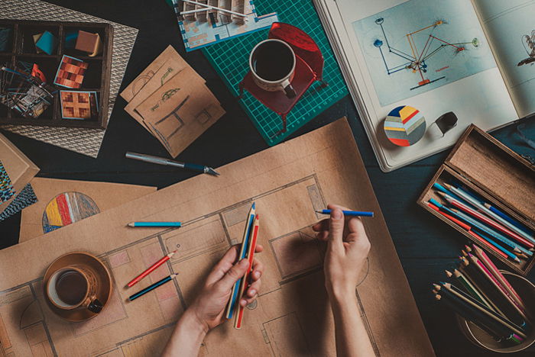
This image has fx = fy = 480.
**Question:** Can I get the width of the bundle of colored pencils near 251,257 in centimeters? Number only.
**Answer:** 2.1

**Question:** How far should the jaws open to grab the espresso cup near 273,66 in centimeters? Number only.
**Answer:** 6.5

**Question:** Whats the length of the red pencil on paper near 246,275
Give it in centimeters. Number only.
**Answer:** 17.0

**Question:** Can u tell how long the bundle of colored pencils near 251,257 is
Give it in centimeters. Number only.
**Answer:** 18.9

